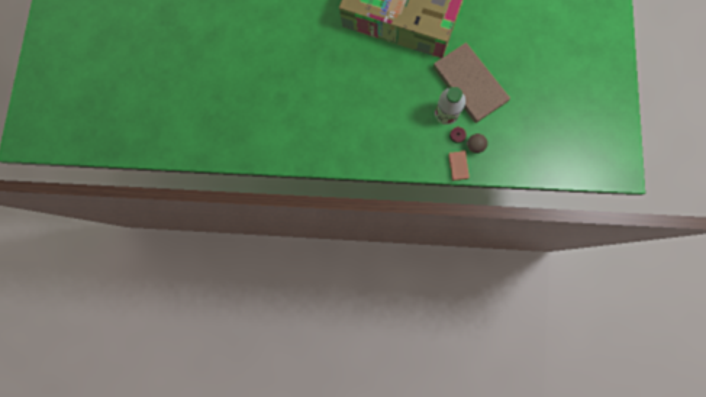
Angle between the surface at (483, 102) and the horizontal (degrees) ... 0 deg
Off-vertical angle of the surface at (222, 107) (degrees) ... 90 deg
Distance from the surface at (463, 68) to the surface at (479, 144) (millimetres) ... 176 mm
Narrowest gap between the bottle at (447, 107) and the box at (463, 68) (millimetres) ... 11 mm
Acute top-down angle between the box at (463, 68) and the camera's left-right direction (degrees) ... 56 deg
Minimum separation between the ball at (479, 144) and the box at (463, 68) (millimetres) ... 28 mm
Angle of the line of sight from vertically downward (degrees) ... 8 deg
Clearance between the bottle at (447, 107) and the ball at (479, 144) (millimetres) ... 47 mm
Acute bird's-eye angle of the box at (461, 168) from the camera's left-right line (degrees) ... 84 deg
